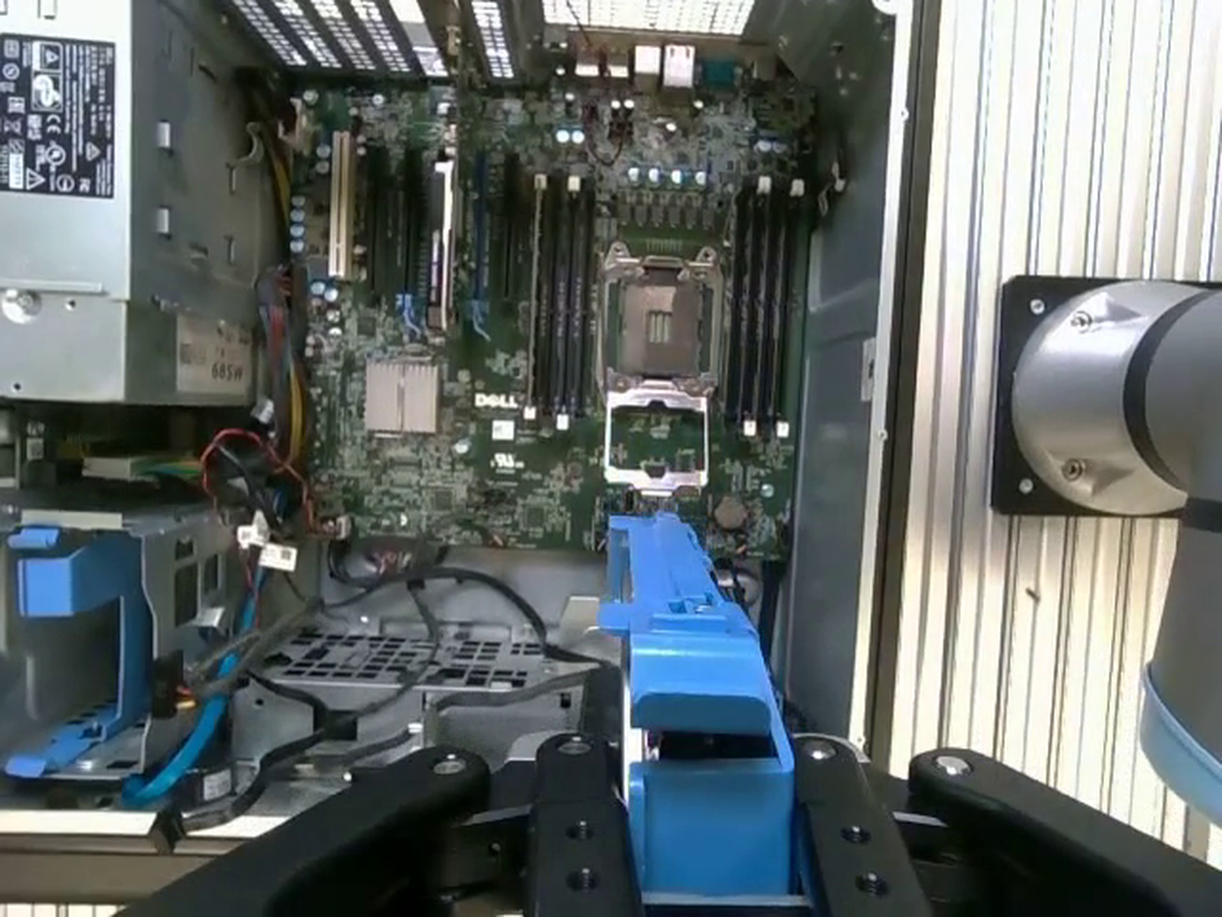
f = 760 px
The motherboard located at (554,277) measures 31.2 cm across.
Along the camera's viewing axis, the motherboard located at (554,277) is 47.6 cm out.
